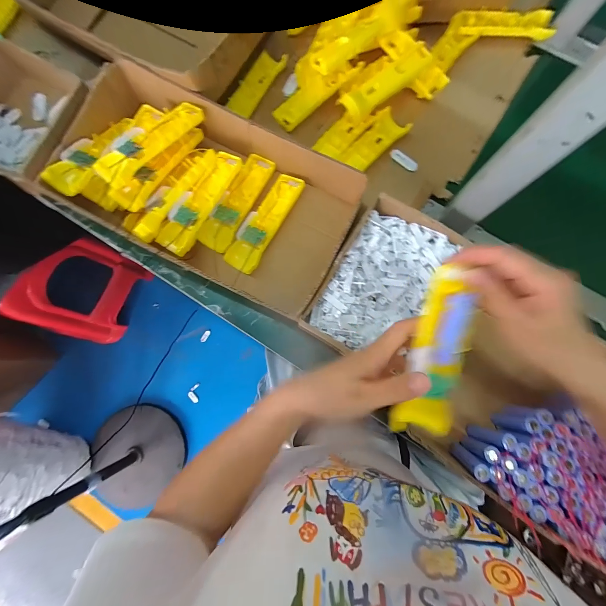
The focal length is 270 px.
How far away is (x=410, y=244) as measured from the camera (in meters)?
0.378

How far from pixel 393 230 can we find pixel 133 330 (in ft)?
3.788

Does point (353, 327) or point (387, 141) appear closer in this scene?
point (353, 327)

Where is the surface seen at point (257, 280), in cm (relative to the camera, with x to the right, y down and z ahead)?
(-7.0, -3.4, 41.4)

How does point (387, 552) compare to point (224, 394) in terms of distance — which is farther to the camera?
point (224, 394)

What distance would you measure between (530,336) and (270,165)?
399mm

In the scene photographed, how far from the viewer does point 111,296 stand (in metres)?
1.051

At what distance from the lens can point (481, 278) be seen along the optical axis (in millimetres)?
241

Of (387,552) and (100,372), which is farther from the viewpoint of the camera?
(100,372)

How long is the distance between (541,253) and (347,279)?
0.548 meters

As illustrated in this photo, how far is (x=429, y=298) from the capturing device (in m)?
0.259

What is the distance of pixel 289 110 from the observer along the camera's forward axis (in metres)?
0.445

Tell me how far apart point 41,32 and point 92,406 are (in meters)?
1.211

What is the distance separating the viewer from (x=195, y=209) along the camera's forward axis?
38.5cm

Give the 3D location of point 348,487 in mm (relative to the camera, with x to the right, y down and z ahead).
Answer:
(38, 154, 227)

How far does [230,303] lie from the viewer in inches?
16.57

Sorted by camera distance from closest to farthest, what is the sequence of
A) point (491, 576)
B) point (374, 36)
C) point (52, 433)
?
point (491, 576) → point (374, 36) → point (52, 433)

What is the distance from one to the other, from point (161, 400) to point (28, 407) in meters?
0.587

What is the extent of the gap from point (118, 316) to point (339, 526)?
1187 millimetres

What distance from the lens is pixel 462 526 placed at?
214mm

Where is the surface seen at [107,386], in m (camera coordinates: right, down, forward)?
(-0.850, 0.365, 1.182)

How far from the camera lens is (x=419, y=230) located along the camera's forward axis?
374mm

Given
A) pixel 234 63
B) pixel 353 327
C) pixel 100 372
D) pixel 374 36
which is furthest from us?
pixel 100 372
